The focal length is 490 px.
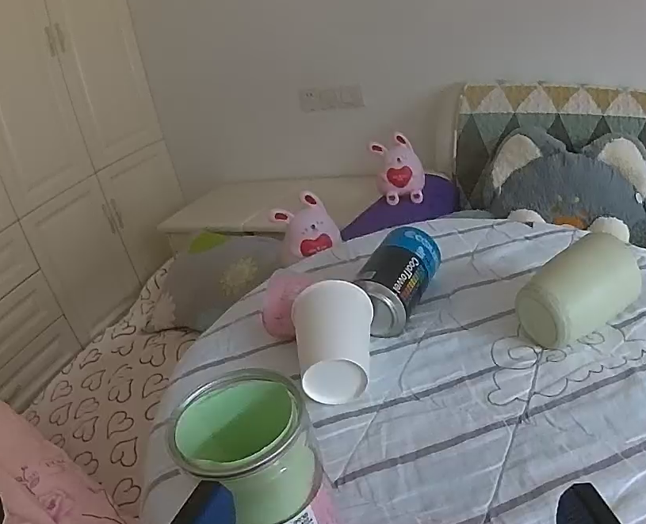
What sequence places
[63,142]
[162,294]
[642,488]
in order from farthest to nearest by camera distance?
[63,142], [162,294], [642,488]

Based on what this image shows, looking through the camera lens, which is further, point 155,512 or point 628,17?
point 628,17

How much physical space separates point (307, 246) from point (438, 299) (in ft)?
1.307

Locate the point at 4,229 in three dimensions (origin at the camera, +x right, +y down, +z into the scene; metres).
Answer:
(-1.190, -0.183, 1.551)

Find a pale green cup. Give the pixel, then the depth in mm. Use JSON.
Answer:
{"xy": [576, 298], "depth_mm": 348}

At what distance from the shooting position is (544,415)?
0.308m

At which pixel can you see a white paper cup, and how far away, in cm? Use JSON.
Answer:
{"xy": [334, 335], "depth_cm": 37.2}

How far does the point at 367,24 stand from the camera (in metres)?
1.367

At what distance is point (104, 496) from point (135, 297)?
1450 millimetres

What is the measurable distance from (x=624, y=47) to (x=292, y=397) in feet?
4.077

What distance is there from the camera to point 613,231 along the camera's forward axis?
2.754ft

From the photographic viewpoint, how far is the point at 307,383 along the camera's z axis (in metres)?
0.361

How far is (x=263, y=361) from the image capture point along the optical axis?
446mm

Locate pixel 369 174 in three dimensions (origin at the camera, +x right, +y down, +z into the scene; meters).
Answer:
(0.151, -0.299, 1.641)

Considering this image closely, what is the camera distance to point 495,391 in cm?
34.4

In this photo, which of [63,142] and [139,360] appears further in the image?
[63,142]

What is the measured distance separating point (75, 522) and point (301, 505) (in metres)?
0.645

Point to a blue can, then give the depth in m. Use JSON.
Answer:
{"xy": [398, 279], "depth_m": 0.427}

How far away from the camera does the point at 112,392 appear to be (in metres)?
1.215

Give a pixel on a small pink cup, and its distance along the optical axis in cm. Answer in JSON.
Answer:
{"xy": [277, 302], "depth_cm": 44.4}

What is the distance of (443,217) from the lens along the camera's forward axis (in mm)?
1055

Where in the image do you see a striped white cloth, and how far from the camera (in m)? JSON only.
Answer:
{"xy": [561, 453], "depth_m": 0.274}

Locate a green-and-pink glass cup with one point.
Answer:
(265, 493)
